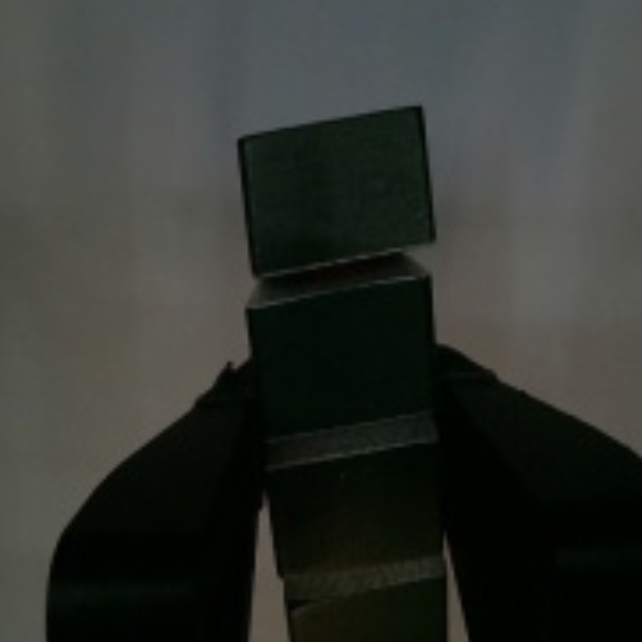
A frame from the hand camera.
Depth comparison between the surface at <221, 211> and the surface at <363, 420>: which is farther?

The surface at <221, 211>

Checking: how far is the spot @ <72, 140> from my camera right now?

17.5 cm

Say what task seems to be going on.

A gripper seems to be holding or stacking a column of dark blocks.

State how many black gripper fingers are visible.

There are two black gripper fingers.

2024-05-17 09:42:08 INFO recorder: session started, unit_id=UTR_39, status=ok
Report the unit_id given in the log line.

The unit_id is UTR_39.

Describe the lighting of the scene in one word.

Dim

From the camera's point of view, is the surface at <150, 62> or the spot @ <338, 193> farther away?

The surface at <150, 62>

